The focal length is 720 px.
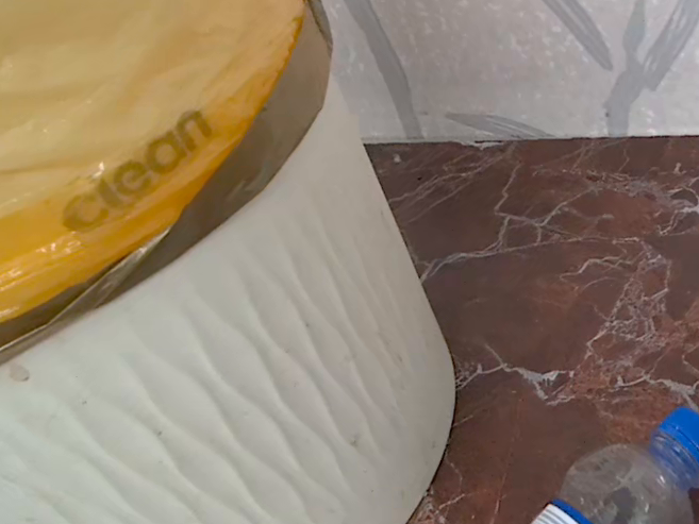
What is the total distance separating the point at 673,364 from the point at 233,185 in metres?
0.252

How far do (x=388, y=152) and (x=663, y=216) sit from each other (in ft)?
0.906

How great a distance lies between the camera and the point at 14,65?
21.7 centimetres

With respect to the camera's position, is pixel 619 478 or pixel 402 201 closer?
pixel 619 478

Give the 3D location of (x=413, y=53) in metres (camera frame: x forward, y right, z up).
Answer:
(0.625, 0.056, 0.168)

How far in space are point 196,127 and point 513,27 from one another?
37.0cm

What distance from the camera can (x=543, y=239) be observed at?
19.24 inches

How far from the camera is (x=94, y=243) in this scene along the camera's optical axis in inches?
9.64

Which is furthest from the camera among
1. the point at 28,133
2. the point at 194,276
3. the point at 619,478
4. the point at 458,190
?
the point at 458,190

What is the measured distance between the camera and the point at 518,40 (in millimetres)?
557

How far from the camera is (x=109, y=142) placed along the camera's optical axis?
0.236 metres

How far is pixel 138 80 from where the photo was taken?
0.235m

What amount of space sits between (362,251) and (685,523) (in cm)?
17.8

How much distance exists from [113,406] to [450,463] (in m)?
0.191

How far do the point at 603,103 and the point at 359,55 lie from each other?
0.742ft

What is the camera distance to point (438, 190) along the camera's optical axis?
0.583m

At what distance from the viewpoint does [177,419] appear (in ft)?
0.955

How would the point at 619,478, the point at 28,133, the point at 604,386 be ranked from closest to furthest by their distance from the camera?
1. the point at 28,133
2. the point at 619,478
3. the point at 604,386

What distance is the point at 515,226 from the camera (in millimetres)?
511

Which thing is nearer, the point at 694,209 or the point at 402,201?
the point at 694,209

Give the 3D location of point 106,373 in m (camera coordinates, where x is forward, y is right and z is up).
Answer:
(0.270, -0.073, -0.033)

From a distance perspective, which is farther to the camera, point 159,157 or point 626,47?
point 626,47

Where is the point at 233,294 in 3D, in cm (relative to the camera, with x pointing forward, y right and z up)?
(28.0, -3.7, -1.0)
